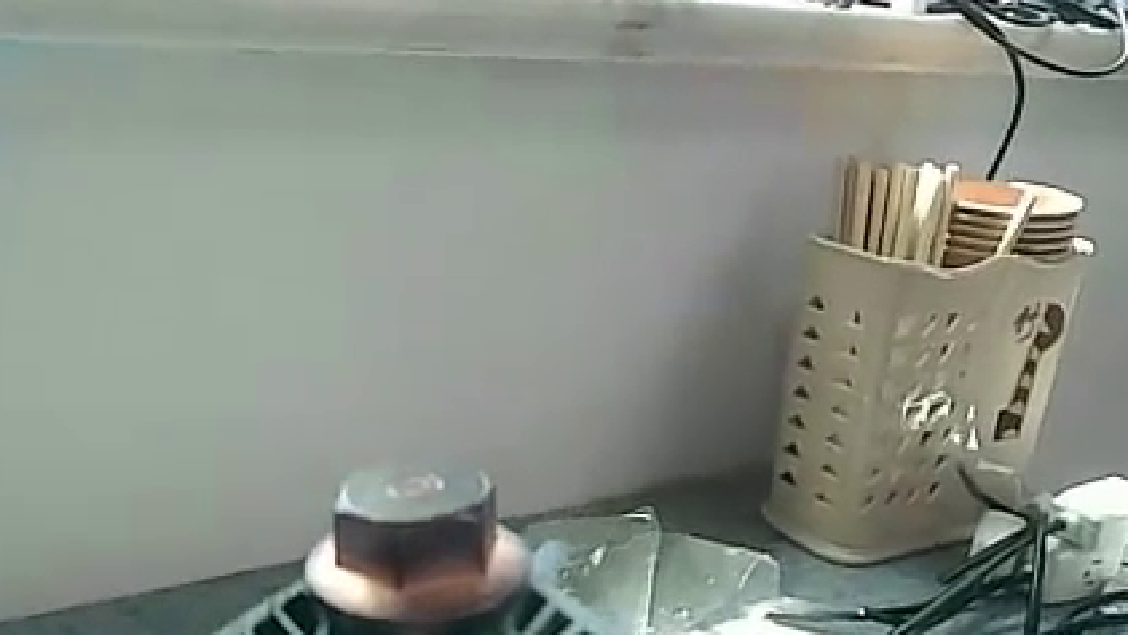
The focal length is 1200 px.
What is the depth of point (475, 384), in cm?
59.8
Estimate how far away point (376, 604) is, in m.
0.11
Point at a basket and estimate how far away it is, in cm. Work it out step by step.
Pixel: (923, 365)
Endpoints: (896, 555), (943, 272)
Apparent size = √((943 - 896)² + (555 - 272)²) = 287 px
True size ≈ 15.0 cm
Depth = focal length · true size / apparent size = 1200 · 15.0 / 287 = 62.7 cm
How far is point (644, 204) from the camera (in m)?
0.61
